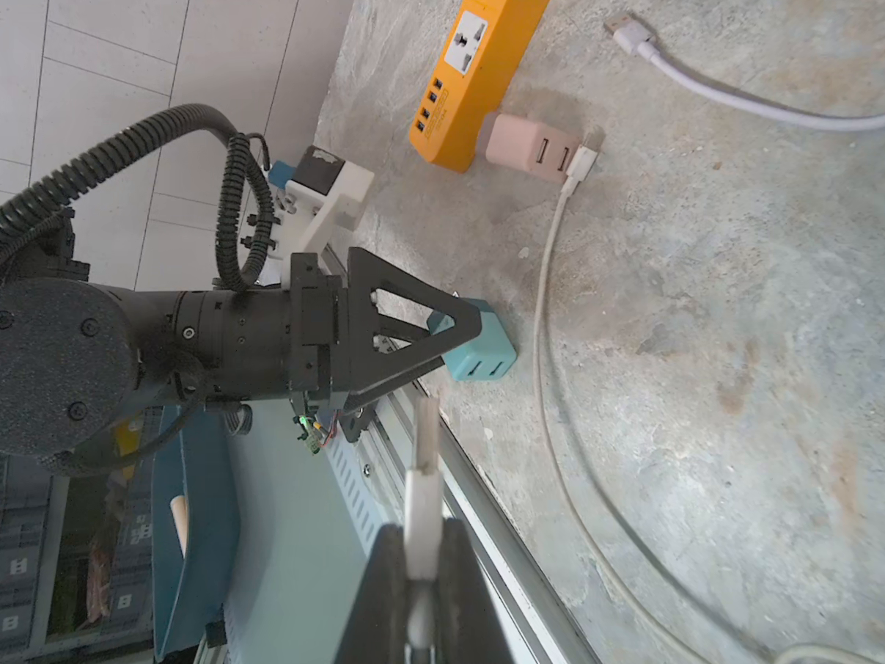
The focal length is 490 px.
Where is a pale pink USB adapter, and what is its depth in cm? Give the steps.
Location: (530, 147)
Opposite edges: (481, 131), (572, 160)
Span in the image = sqrt((572 - 481)**2 + (160 - 131)**2) = 96 px
Actual span ~ 5.4 cm
Depth = focal length * actual span / span in the image = 490 * 5.4 / 96 = 27.6 cm
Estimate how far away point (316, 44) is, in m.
0.680
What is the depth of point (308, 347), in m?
0.240
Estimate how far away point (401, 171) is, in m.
0.455
